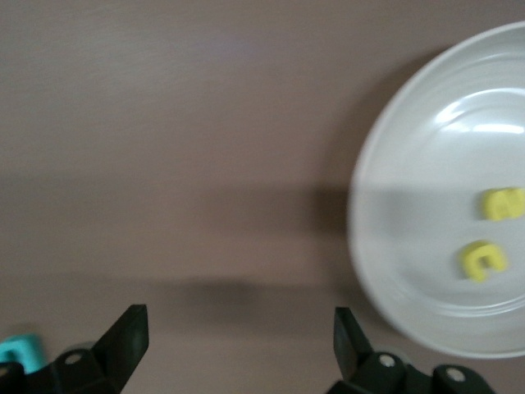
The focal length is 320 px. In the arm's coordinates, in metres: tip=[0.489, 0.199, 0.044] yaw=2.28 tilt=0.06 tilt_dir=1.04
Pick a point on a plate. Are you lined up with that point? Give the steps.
Plate: pixel (441, 160)
Where the gripper would land: (246, 274)
Gap right in the picture ≈ 0.123 m
Gap up in the picture ≈ 0.075 m
Picture right, in the arm's axes = (cos(yaw), sin(yaw)) = (cos(2.28), sin(2.28)) = (-0.651, 0.759)
Picture up, in the arm's axes = (-sin(yaw), cos(yaw)) = (-0.759, -0.651)
Move = gap right · picture right + gap up · picture up = 0.123 · (-0.651, 0.759) + 0.075 · (-0.759, -0.651) = (-0.137, 0.045) m
Goal = tip + move = (0.489, 0.199) + (-0.137, 0.045) = (0.352, 0.244) m
Length of the move = √((-0.137)² + 0.045²) = 0.144 m
Lined up (within 0.02 m)? 0.144 ≥ 0.02, so no
